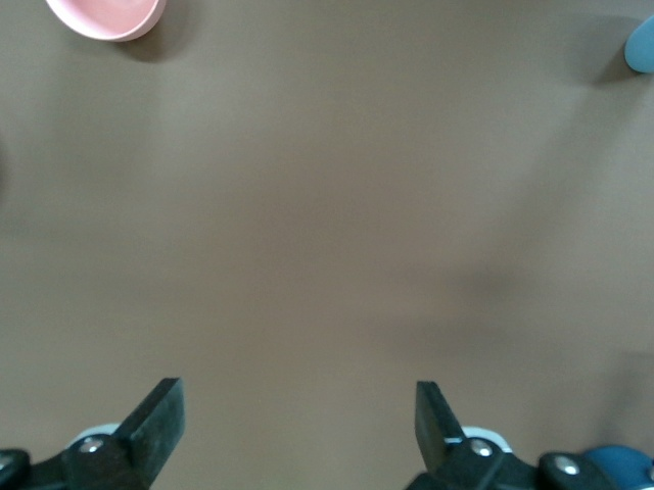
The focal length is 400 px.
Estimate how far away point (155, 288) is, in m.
0.544
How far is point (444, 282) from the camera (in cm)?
53.2
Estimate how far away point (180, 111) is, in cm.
49.5
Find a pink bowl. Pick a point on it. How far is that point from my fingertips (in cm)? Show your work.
Where the fingertips would meet: at (303, 390), depth ≈ 16.4 cm
Pink bowl: at (98, 19), depth ≈ 46.3 cm
Forward = object depth - fingertip depth = 46.3 - 16.4 = 29.9 cm
Right of the fingertips ≈ -26.2 cm
Down from the fingertips ≈ -32.8 cm
Straight-line distance = sqrt(forward^2 + right^2 + down^2) = sqrt(29.9^2 + (-26.2)^2 + (-32.8)^2) = 51.5 cm
